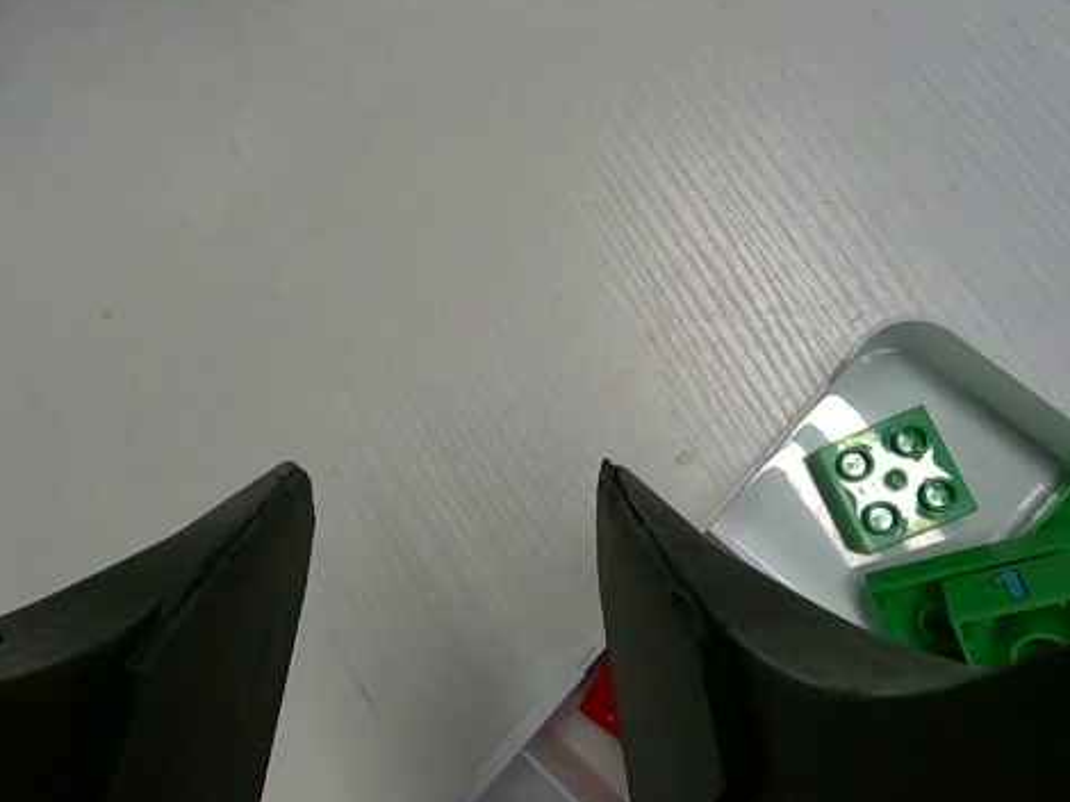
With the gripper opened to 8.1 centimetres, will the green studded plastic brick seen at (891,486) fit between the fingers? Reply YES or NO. YES
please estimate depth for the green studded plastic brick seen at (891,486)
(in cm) 25.2
